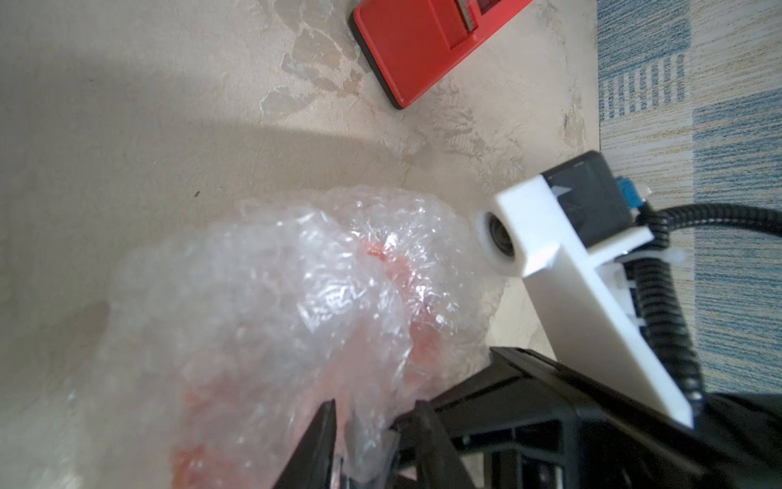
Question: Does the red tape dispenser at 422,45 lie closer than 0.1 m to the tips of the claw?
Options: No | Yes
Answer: No

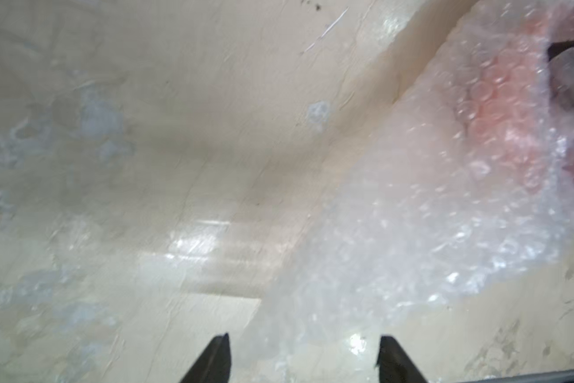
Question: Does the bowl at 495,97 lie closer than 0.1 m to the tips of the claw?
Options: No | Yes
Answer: No

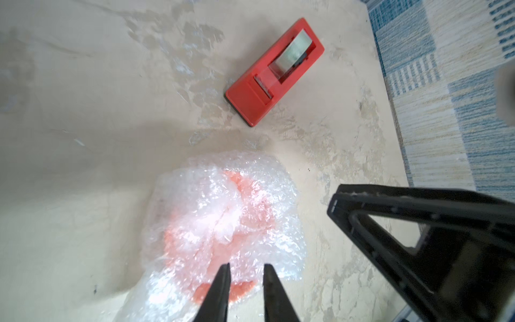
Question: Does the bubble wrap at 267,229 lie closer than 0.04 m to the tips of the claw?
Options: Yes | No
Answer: No

